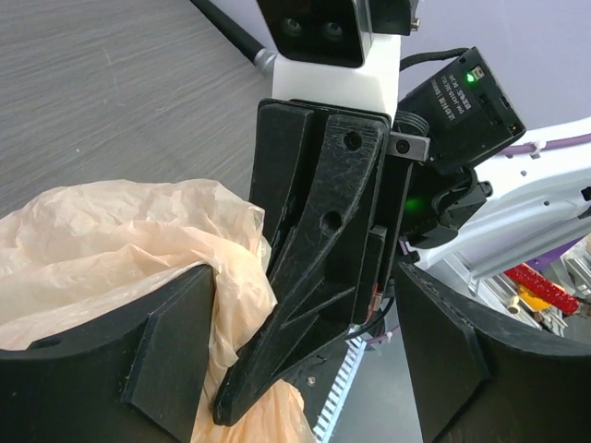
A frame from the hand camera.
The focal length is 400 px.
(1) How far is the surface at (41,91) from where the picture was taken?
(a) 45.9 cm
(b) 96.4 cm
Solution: a
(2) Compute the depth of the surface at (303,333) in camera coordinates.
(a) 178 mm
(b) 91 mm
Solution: a
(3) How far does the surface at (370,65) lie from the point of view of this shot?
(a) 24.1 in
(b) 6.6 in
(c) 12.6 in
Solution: b
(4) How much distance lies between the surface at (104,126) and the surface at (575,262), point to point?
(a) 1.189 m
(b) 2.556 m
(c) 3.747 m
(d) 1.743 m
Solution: a
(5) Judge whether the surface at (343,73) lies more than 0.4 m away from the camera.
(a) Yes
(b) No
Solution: b
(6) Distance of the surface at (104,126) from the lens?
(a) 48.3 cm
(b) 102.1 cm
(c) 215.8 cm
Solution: a
